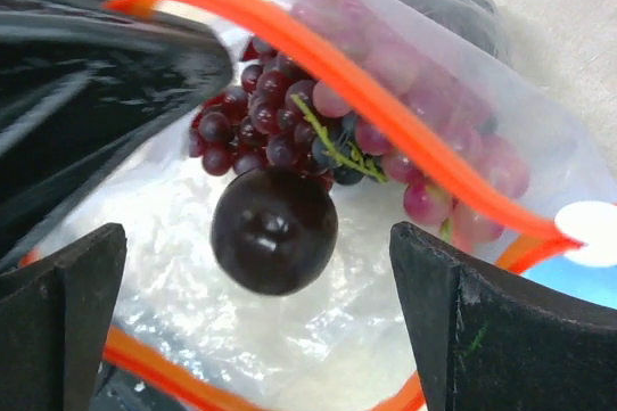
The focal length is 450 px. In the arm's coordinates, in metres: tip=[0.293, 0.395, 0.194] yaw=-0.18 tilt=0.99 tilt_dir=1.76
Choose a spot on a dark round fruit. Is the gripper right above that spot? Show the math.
Dark round fruit: pixel (273, 230)
Where the gripper would land: (321, 219)
Error right in the picture ≈ -0.015 m
Error up in the picture ≈ -0.005 m
Picture right, in the arm's axes = (cos(yaw), sin(yaw)) = (cos(-0.18), sin(-0.18)) = (0.984, -0.179)
Picture up, in the arm's axes = (-sin(yaw), cos(yaw)) = (0.179, 0.984)
Move = error right * picture right + error up * picture up = -0.015 * (0.984, -0.179) + (-0.005) * (0.179, 0.984) = (-0.016, -0.002) m
New position = tip + move = (0.293, 0.395) + (-0.016, -0.002) = (0.277, 0.393) m
Distance to move = sqrt((-0.016)^2 + (-0.002)^2) = 0.016 m
Lined up (within 0.02 m)? 0.016 < 0.02, so yes
